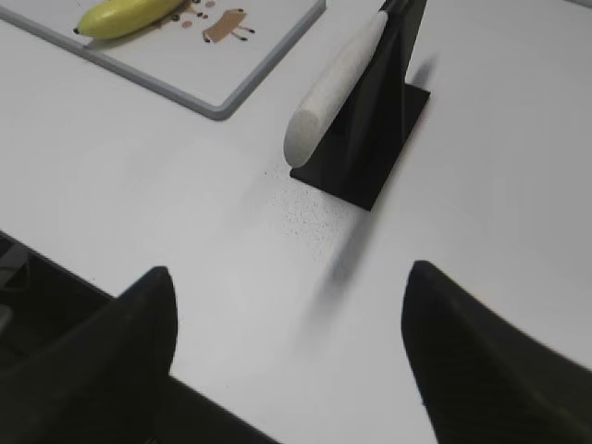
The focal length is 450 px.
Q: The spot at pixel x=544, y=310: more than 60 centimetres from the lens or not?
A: no
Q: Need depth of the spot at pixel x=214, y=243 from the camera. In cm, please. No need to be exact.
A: 36 centimetres or so.
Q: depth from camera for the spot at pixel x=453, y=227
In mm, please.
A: It's roughly 377 millimetres from the lens.
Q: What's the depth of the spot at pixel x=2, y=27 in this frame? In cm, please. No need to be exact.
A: The spot at pixel x=2, y=27 sits about 50 centimetres away.
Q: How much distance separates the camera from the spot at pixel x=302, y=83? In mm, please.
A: I'd say 467 millimetres.
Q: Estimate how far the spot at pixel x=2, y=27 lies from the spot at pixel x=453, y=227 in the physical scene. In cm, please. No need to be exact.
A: Estimated: 52 centimetres.
